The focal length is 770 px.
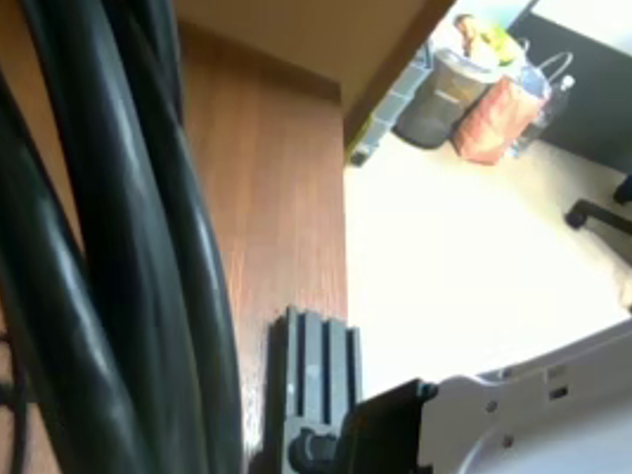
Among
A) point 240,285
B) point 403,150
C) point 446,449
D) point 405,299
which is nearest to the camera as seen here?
point 446,449

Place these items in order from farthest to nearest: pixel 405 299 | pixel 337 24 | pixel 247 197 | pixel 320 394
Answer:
1. pixel 405 299
2. pixel 337 24
3. pixel 247 197
4. pixel 320 394

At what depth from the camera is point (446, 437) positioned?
343mm

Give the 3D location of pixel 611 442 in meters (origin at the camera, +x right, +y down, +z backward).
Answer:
(0.108, 0.076, -0.296)

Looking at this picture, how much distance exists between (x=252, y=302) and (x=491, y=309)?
5.209 feet

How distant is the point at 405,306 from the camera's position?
6.361 ft

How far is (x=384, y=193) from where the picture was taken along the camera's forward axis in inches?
87.32

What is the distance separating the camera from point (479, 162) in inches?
100.65

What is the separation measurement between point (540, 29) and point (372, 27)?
1877 mm

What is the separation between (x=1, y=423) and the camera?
1.419 feet

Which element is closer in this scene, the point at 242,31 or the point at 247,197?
the point at 247,197

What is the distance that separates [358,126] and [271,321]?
33.4 centimetres

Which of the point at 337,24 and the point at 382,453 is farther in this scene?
the point at 337,24

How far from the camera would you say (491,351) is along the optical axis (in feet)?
6.488

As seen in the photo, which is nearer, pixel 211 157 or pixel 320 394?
pixel 320 394

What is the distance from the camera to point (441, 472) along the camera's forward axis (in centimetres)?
33.5

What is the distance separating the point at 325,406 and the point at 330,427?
2.0 centimetres

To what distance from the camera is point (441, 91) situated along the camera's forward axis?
2330 mm

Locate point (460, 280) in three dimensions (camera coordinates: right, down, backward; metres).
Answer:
(0.374, 0.118, -2.111)

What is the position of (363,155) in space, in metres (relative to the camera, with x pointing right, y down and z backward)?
(0.126, -0.232, -2.247)

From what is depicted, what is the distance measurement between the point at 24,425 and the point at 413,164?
202.2cm

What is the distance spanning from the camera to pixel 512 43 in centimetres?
241.9

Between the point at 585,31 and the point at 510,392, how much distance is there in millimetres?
2407
